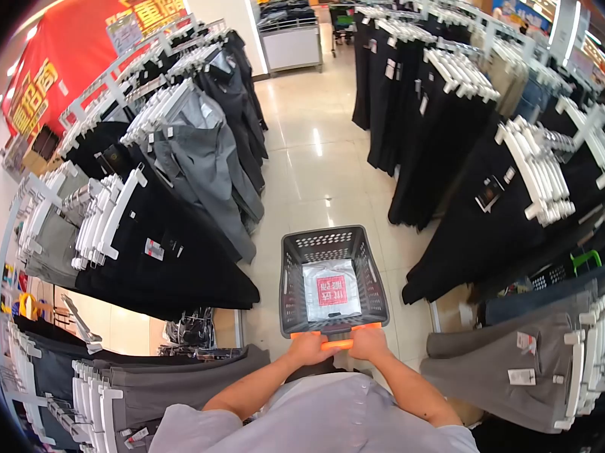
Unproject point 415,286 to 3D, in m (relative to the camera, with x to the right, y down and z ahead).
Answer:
(0.678, 0.365, 1.248)

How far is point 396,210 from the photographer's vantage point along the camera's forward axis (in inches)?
54.52

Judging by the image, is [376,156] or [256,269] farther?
[376,156]

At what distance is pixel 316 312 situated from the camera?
4.202ft

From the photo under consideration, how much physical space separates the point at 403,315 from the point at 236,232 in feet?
3.639

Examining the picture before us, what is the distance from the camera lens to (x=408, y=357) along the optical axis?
116.8 centimetres

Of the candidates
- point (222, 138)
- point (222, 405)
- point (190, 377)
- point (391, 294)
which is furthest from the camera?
point (391, 294)

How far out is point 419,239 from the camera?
1468 millimetres

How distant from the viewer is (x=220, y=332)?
4.301 ft

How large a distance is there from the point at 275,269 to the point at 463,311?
1.301m

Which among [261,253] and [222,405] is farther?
[261,253]

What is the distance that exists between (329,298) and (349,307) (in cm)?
13.5

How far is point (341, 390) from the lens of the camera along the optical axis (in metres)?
0.344

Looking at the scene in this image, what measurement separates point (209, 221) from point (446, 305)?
4.738 feet

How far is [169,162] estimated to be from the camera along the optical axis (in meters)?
0.729

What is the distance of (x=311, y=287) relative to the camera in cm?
134.9

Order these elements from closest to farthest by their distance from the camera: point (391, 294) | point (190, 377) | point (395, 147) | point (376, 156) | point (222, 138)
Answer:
point (190, 377) < point (222, 138) < point (391, 294) < point (395, 147) < point (376, 156)

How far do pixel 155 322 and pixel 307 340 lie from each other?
1.433 metres

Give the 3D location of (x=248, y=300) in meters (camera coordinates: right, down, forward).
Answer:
(-0.339, 0.461, 1.370)

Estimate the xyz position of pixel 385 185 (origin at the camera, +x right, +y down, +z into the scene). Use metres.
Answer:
(0.634, -0.318, 1.694)

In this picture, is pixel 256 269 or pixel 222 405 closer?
pixel 222 405

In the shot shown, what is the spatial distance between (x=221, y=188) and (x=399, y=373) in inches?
37.08

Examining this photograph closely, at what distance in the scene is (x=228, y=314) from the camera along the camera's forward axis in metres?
1.370
